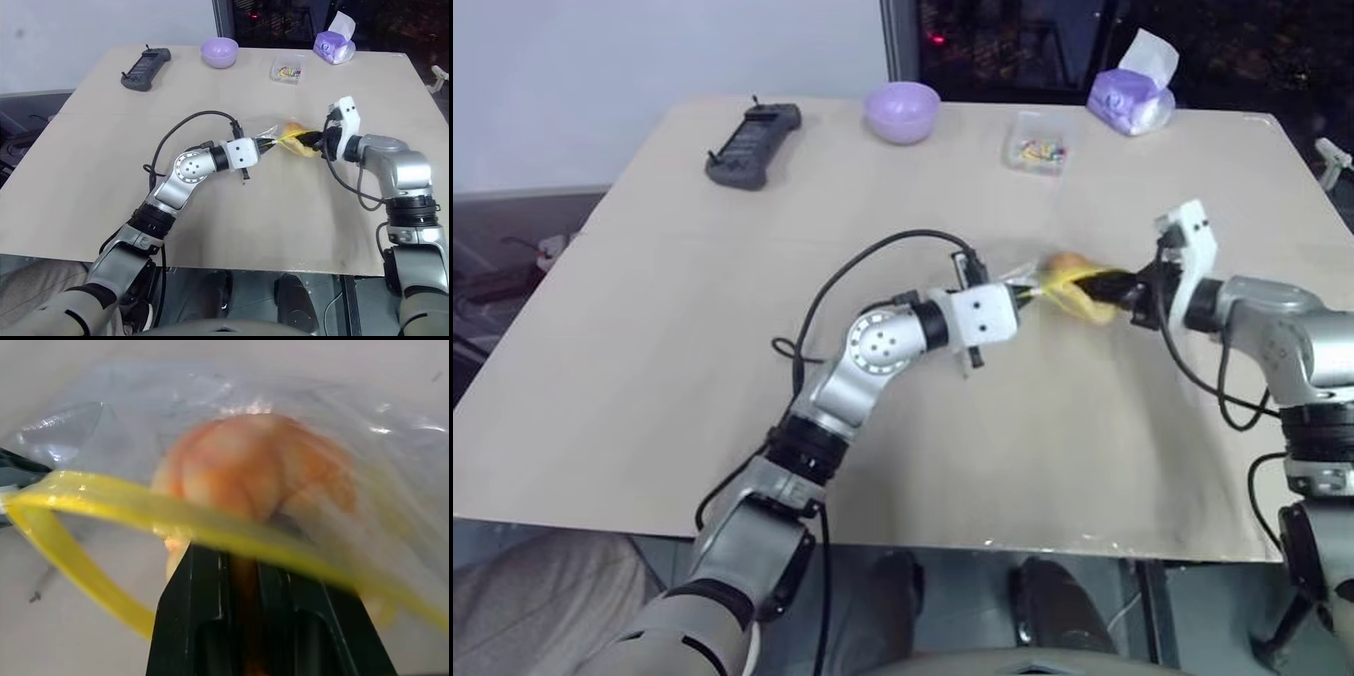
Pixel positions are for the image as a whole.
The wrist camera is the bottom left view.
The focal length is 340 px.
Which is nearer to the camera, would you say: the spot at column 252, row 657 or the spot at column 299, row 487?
the spot at column 252, row 657
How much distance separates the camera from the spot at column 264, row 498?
7.9 centimetres
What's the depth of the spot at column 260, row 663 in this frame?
6.8 centimetres
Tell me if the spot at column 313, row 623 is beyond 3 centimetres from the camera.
yes
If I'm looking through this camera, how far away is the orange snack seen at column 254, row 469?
8.0 centimetres
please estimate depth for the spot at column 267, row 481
8.1 centimetres
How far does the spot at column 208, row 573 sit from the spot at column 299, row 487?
3.7 centimetres
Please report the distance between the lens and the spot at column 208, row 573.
6.8 centimetres
